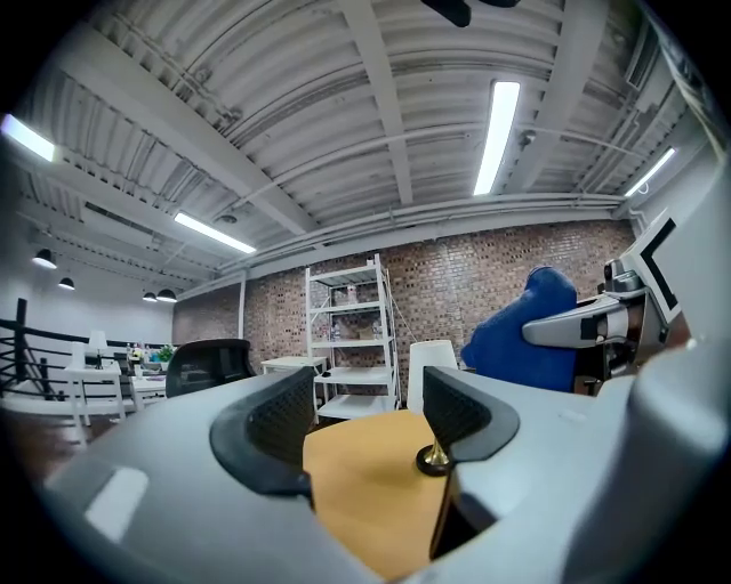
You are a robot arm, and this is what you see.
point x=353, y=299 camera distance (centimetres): 205.8
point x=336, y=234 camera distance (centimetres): 242.1
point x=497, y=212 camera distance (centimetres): 198.3
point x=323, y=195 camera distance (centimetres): 215.1
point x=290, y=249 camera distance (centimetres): 266.3
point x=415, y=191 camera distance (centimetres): 214.7
